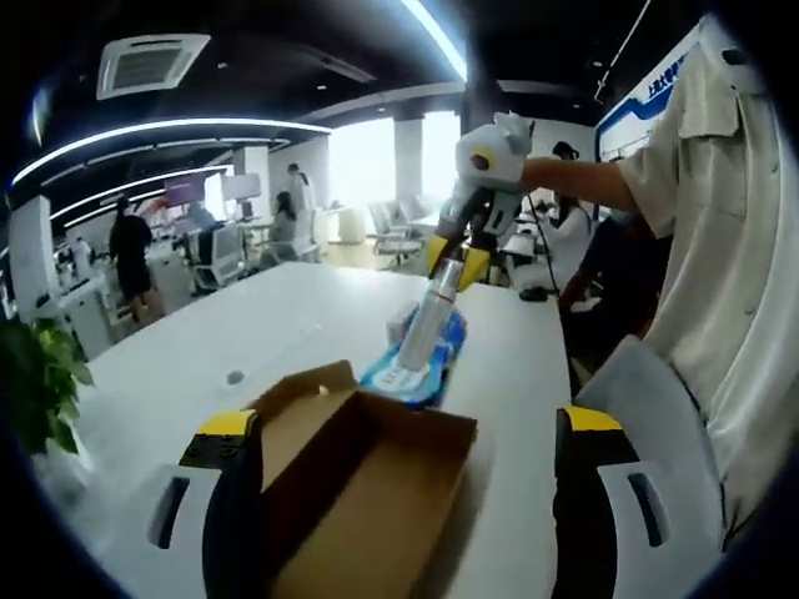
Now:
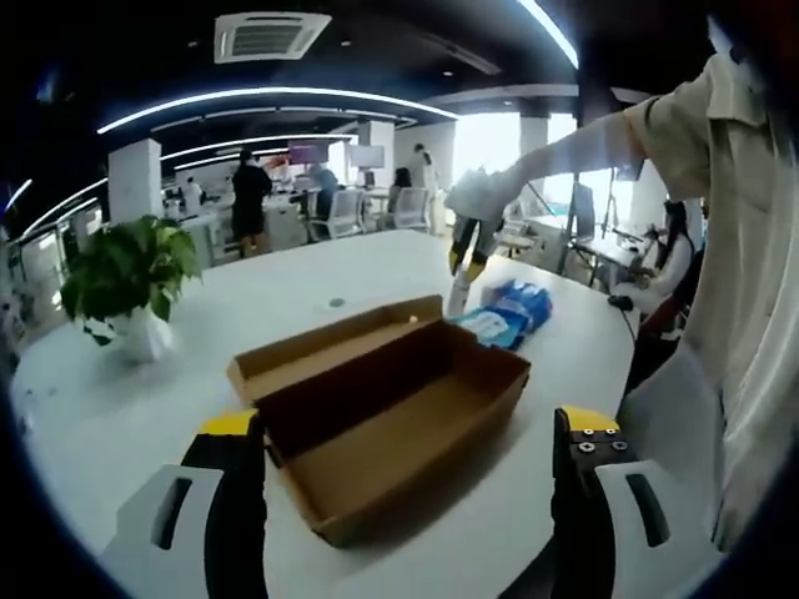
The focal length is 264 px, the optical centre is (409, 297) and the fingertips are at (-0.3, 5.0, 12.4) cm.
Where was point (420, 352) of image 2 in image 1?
[344, 432]
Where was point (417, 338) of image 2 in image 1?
[338, 420]
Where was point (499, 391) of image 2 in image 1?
[456, 466]
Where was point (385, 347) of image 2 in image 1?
[306, 448]
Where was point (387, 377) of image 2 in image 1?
[321, 474]
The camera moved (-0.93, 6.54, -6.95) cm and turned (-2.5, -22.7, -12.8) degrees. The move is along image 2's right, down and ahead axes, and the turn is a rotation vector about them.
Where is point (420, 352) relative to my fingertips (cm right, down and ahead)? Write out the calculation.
Same point in image 1: (344, 432)
Lens distortion: too large to triangulate
Depth ~ 37.5 cm
Right of the camera ~ 1.5 cm
Down from the camera ~ 8.0 cm
From the fingertips = (right, down, depth) - fingertips = (1.5, 8.0, 37.5) - (-0.3, 5.0, 12.4) = (1.8, 3.0, 25.1) cm
Between the fingers? no
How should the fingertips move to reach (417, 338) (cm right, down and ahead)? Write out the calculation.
Same point in image 1: (338, 420)
Lens distortion: too large to triangulate
Depth ~ 36.6 cm
Right of the camera = (x - centre x) * depth / focal length = (417 - 409) * 36.6 / 264 = 1.1 cm
Down from the camera = (y - centre y) * depth / focal length = (338 - 297) * 36.6 / 264 = 5.7 cm
From the fingertips = (right, down, depth) - fingertips = (1.1, 5.7, 36.6) - (-0.3, 5.0, 12.4) = (1.4, 0.7, 24.2) cm
Between the fingers? no
